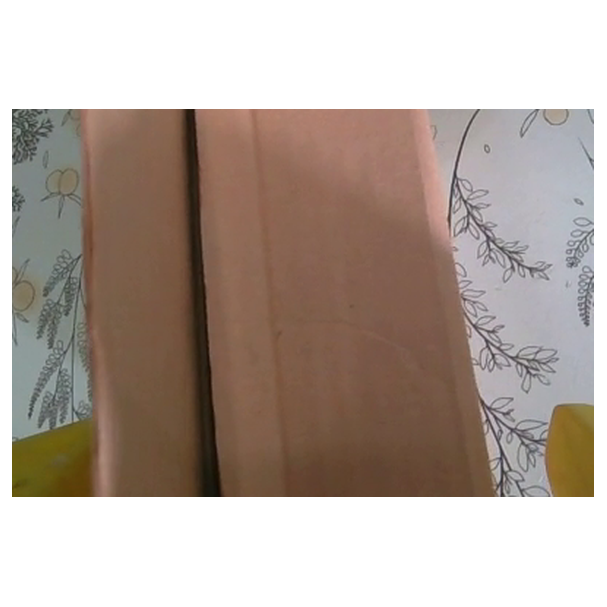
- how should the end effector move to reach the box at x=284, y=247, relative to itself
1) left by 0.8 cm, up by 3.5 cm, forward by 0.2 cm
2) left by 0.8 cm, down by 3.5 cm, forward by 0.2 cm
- 1)
